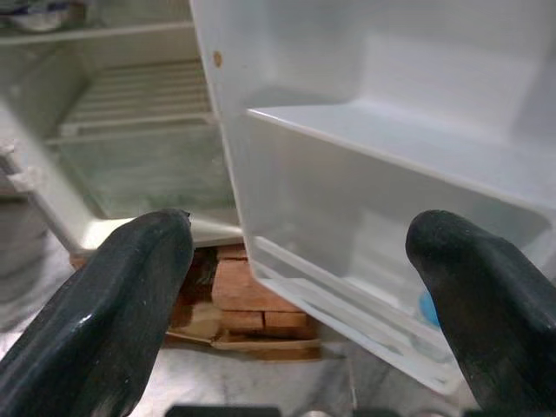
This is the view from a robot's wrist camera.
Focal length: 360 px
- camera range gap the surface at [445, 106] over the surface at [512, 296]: 0.256 metres
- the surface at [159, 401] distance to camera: 0.782 metres
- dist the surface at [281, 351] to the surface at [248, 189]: 0.504 metres
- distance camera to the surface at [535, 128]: 0.283 metres
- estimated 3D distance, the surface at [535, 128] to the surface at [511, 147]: 0.022 metres
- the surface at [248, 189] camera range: 0.486 metres
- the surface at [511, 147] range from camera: 0.297 metres
